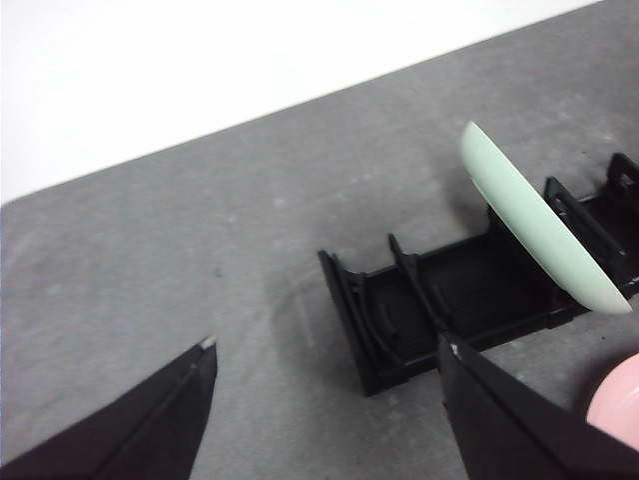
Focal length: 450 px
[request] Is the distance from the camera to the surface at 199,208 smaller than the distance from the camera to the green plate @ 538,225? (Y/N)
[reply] N.
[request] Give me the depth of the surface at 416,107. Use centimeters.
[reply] 67.0 centimetres.
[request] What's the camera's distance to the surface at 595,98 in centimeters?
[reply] 60.6 centimetres.
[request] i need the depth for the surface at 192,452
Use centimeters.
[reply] 10.6 centimetres.
